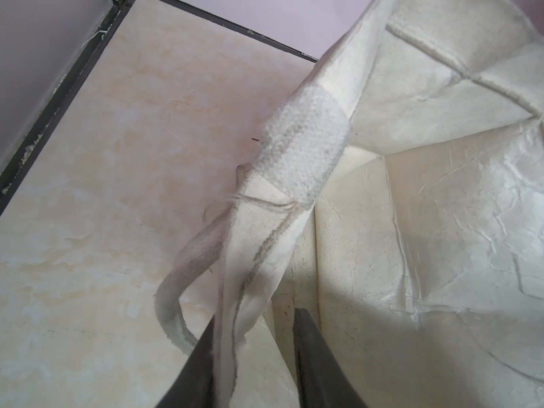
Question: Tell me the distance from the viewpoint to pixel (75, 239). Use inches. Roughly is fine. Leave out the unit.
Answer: 10

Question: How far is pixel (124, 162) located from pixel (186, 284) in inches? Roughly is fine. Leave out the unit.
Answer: 11

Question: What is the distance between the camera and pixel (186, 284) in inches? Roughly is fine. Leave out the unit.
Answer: 4

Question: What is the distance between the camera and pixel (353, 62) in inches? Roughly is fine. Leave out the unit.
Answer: 3

